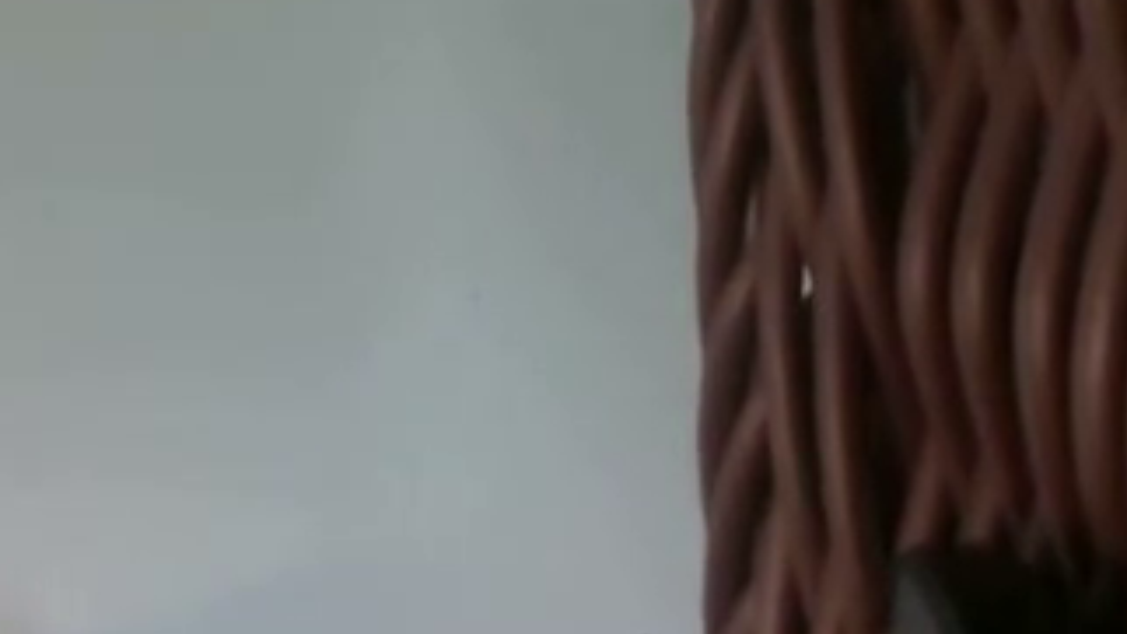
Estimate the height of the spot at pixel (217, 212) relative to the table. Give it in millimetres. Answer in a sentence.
Relative to the table, the height of the spot at pixel (217, 212) is 0 mm.
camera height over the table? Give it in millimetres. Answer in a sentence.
The lens's height over the table is 377 mm.
